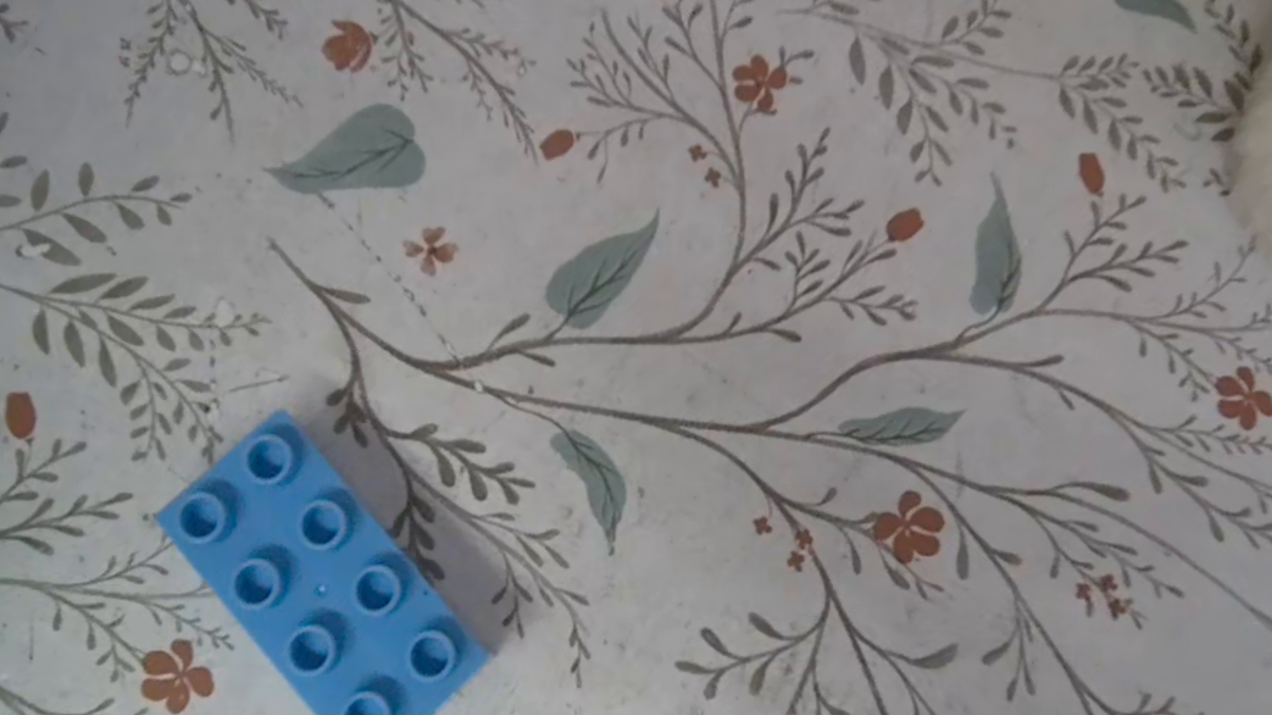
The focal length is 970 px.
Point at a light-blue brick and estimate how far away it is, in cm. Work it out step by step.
Location: (327, 584)
Edge pixels: (257, 647), (390, 537)
Apparent size = sqrt((390 - 257)**2 + (647 - 537)**2) = 173 px
Physical size ~ 3.2 cm
Distance from the camera = focal length * physical size / apparent size = 970 * 3.2 / 173 = 17.9 cm
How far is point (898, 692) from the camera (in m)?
0.221
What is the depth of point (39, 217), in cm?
21.5
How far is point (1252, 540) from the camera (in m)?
0.235
